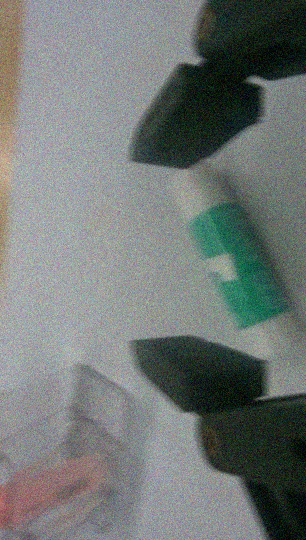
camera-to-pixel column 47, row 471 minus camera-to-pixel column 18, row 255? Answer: -0.134 metres
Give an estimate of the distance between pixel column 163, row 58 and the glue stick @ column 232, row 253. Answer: 0.136 metres
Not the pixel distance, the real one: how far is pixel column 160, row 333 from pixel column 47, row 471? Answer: 0.096 metres
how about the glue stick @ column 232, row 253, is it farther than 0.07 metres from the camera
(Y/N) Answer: Y
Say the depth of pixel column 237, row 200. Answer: 0.150 metres
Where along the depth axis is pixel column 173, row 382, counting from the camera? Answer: 0.074 metres
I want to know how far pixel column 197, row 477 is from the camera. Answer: 0.170 metres
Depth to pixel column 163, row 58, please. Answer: 0.174 metres
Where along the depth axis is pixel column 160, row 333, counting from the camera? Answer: 0.183 metres
